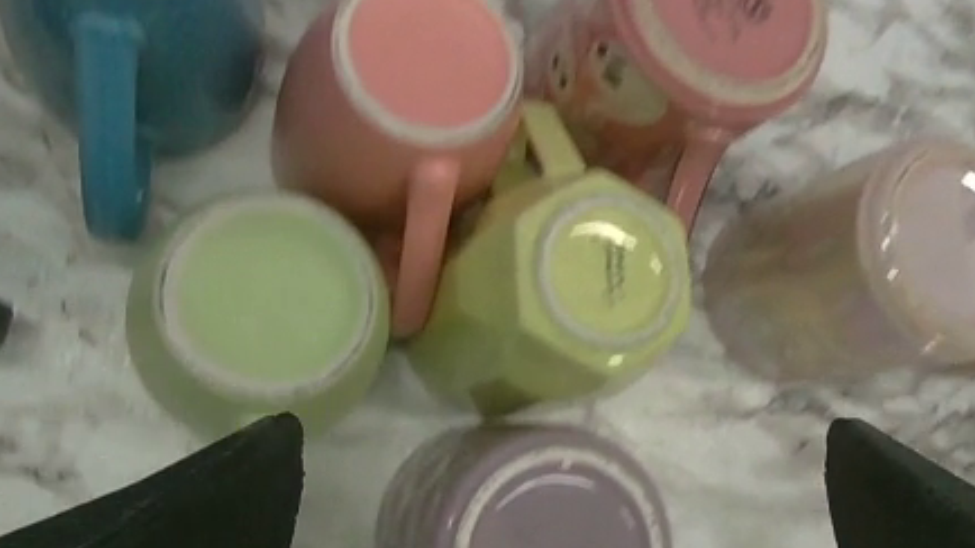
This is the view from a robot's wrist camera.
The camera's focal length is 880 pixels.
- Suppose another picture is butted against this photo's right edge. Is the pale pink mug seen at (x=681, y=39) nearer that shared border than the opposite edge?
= yes
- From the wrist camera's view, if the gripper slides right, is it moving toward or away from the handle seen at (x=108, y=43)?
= away from
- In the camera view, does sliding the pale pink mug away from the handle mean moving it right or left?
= right
